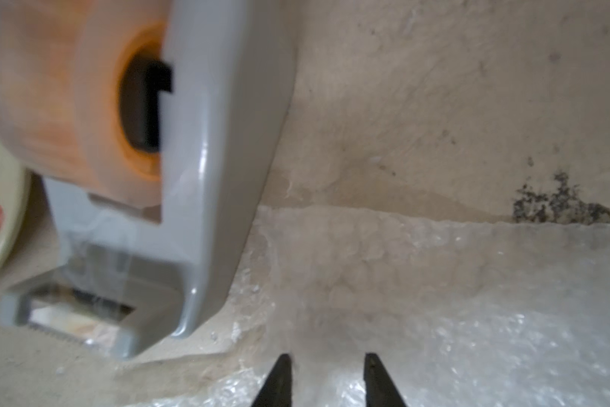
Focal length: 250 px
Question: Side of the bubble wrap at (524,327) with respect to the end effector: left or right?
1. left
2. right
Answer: 2. right

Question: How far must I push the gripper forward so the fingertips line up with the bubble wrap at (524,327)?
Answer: 0.022 m

